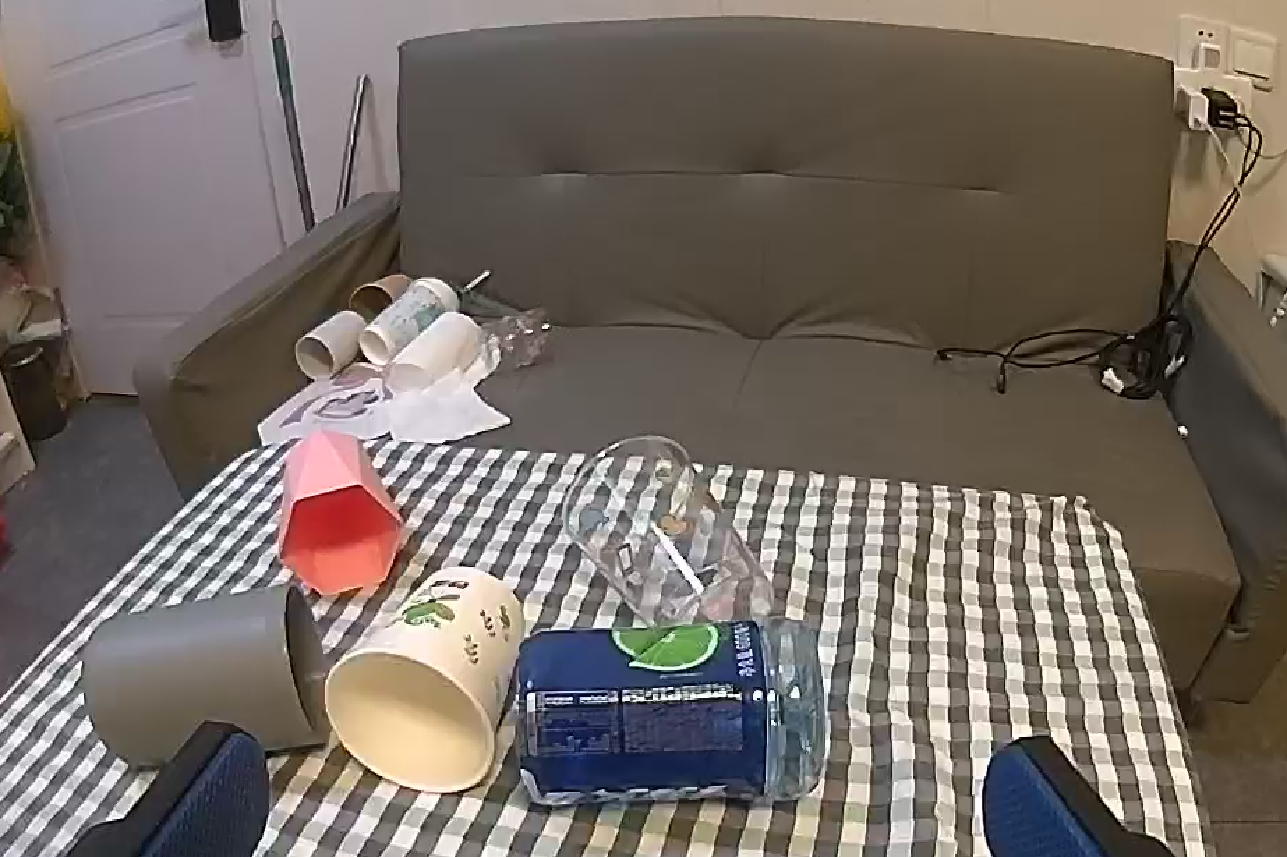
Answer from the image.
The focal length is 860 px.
1. If each half of the frame held a separate inventory, which half's inventory, right or left, would contain the white paper cup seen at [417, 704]?
left
2. Is a rightward sweep from the image centre the one that risks meeting the white paper cup?
no
